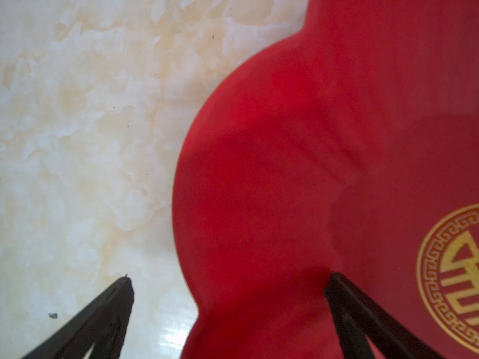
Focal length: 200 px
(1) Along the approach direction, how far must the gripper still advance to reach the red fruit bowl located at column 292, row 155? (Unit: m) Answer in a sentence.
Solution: Along the gripper's pointing direction, the red fruit bowl located at column 292, row 155 lies ahead of the fingertips by 0.032 meters.
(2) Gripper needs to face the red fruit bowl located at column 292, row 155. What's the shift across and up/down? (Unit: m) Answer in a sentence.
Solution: Aligning the claw with the red fruit bowl located at column 292, row 155 in the tool frame takes 0.030 meters right and 0.050 meters up.
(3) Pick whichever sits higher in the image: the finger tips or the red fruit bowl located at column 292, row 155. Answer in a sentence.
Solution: In the image, the red fruit bowl located at column 292, row 155 appears higher than the finger tips.
